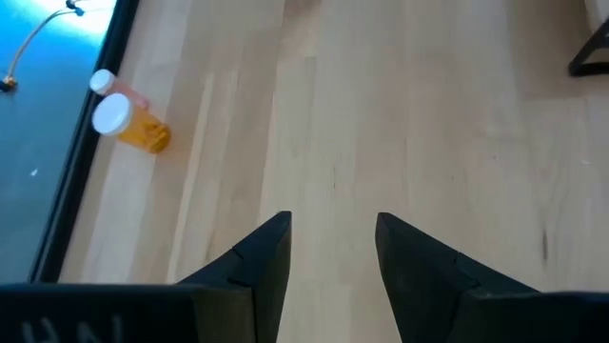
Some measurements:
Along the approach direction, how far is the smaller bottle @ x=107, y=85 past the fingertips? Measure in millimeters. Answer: 251 mm.
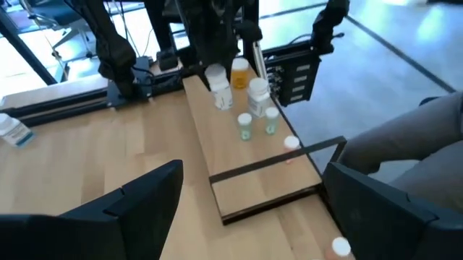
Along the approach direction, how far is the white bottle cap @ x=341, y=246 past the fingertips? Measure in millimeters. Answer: 174 mm.
